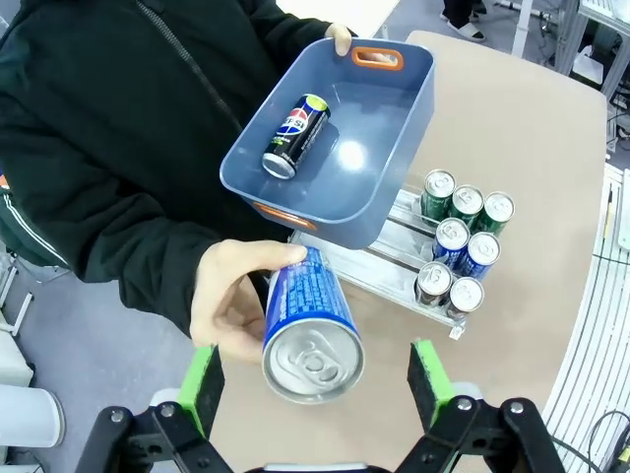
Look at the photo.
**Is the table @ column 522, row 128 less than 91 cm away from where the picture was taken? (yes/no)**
Yes

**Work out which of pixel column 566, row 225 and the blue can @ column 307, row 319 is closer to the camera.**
The blue can @ column 307, row 319

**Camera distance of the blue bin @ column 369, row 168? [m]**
0.463 m

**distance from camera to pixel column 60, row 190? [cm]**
37.1 cm

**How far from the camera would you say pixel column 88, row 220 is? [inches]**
15.6 in

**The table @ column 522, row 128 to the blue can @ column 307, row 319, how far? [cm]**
77.3 cm

